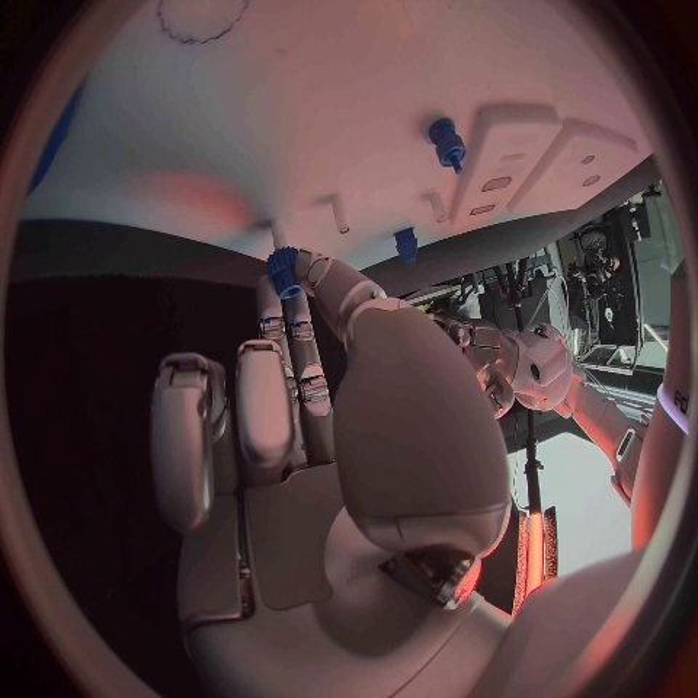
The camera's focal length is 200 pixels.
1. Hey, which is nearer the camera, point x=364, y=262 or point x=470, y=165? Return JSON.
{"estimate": "point x=470, y=165"}
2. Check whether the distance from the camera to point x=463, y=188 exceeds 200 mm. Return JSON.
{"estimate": false}
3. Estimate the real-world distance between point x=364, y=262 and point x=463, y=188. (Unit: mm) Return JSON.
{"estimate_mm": 139}
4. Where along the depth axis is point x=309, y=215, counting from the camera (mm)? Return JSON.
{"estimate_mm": 117}
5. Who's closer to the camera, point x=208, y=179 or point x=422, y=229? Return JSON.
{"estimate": "point x=208, y=179"}
